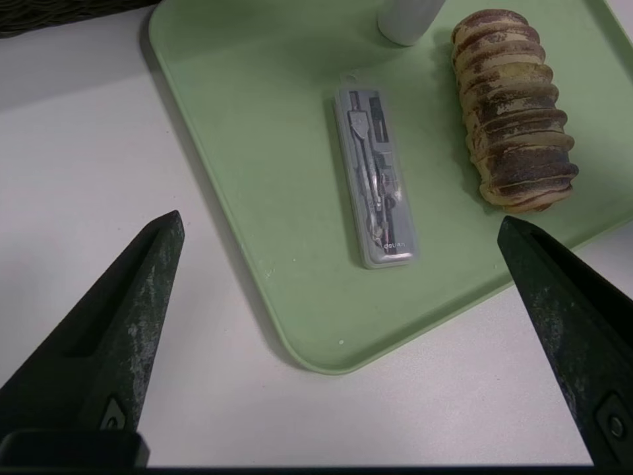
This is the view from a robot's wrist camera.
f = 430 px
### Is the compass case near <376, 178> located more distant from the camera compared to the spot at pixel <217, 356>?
Yep

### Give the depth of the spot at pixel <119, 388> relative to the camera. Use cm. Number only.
7.8

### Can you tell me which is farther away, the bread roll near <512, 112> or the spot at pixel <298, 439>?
bread roll near <512, 112>

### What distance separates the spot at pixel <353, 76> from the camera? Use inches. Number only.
12.0

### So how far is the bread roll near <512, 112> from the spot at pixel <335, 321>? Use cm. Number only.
17.9

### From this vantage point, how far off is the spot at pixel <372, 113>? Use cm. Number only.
28.5

